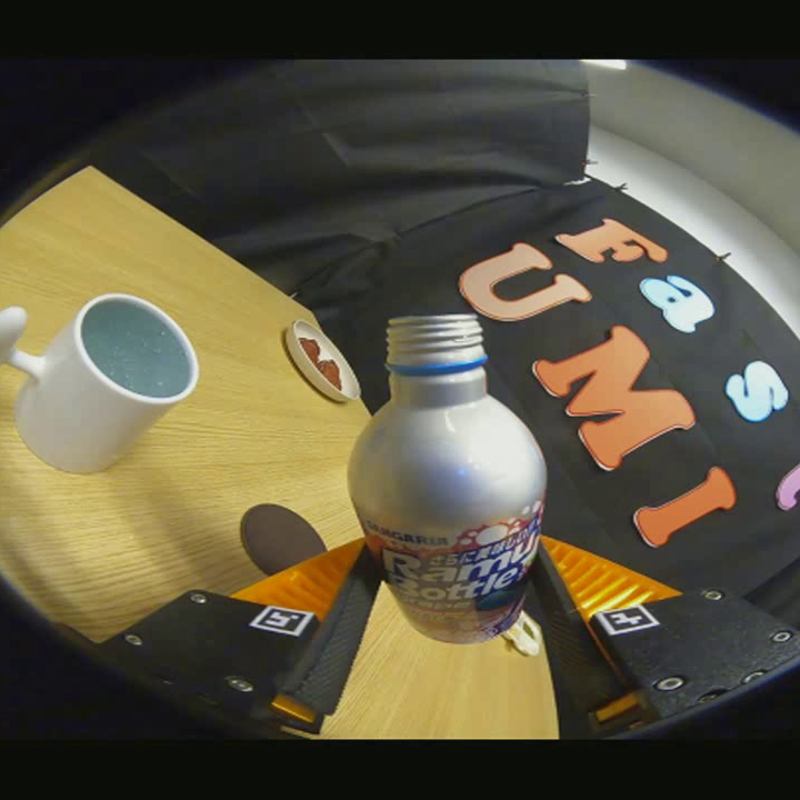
**Question:** Horizontally in the photo, is the path from the dark coaster at pixel column 281, row 540 to the bottle to the right or to the left?
**Answer:** Right

**Question:** For grasp planning: is the width of the bottle more than 2.7 cm? Write 1 for yes and 0 for no.
**Answer:** 1

**Question:** to bring the dark coaster at pixel column 281, row 540 to the bottle, closer to camera or farther from camera?
**Answer:** Closer

